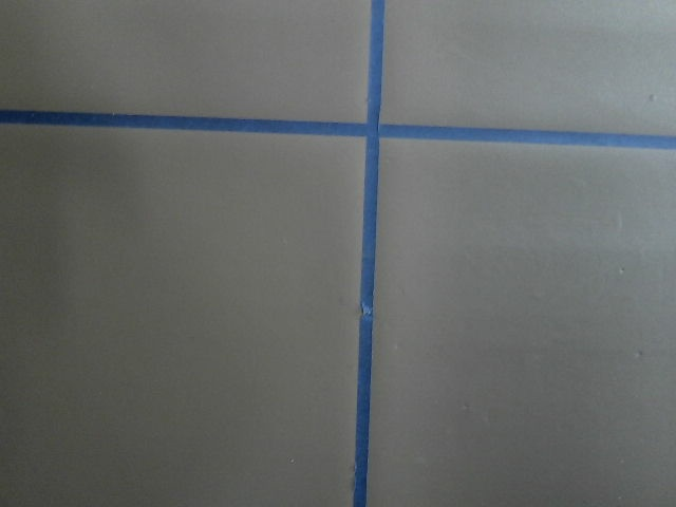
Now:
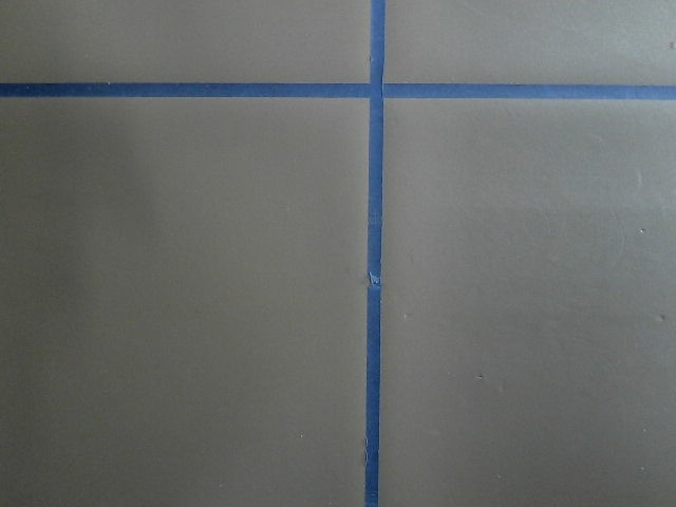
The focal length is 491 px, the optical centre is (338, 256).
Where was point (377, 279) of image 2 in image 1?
[369, 310]
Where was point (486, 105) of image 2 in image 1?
[477, 147]
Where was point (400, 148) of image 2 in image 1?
[395, 186]
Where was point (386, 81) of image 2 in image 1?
[381, 122]
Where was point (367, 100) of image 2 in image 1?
[363, 140]
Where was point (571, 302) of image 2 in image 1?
[554, 337]
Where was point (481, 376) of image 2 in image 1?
[467, 407]
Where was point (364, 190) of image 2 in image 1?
[359, 225]
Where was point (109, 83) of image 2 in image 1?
[113, 114]
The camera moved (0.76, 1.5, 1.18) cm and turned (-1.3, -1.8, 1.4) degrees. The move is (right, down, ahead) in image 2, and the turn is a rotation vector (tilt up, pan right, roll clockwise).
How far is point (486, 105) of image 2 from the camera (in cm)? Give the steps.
Match in image 1: (477, 147)
Lens distortion: small
Without the rotation = (477, 147) rotated by (1.3, 1.8, -1.4) degrees = (492, 131)
Shift in y = 131 - 105 = 26 px
Pixels from centre = 131 - 256 = -125 px
Depth = (focal length * move down - pixels from centre * move ahead) / shift = (491 * 1.5 - (-125) * 1.18) / 26 = (736.5 - (-147.5)) / 26 = 884 / 26 = 34.0 cm
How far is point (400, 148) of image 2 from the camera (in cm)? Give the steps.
Match in image 1: (395, 186)
Lens distortion: small
Without the rotation = (395, 186) rotated by (1.3, 1.8, -1.4) degrees = (409, 173)
Shift in y = 173 - 148 = 25 px
Pixels from centre = 173 - 256 = -83 px
Depth = (focal length * move down - pixels from centre * move ahead) / shift = (491 * 1.5 - (-83) * 1.18) / 25 = (736.5 - (-97.94)) / 25 = 834.44 / 25 = 33.4 cm
